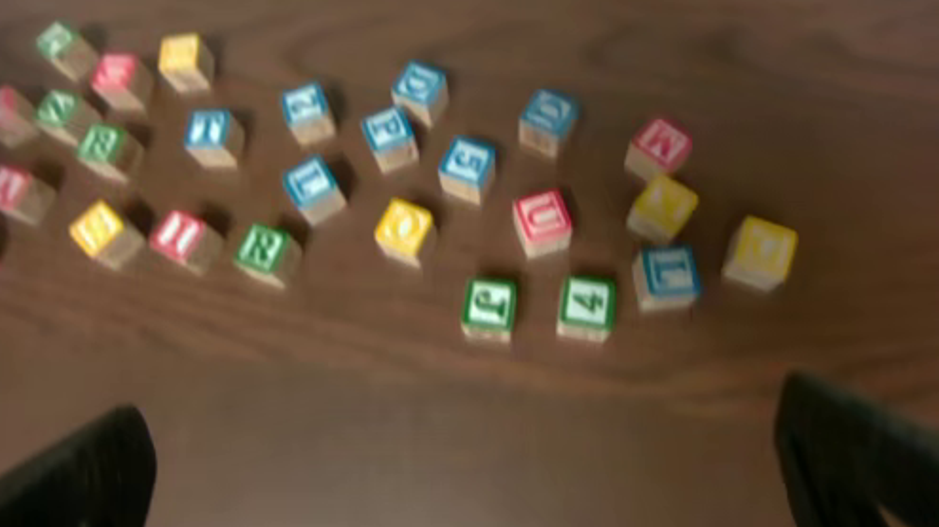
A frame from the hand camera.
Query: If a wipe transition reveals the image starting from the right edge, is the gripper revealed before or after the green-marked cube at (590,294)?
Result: after
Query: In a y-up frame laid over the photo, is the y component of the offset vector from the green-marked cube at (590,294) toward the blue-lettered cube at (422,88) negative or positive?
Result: positive
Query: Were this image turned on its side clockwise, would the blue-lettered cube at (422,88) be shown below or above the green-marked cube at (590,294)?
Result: above
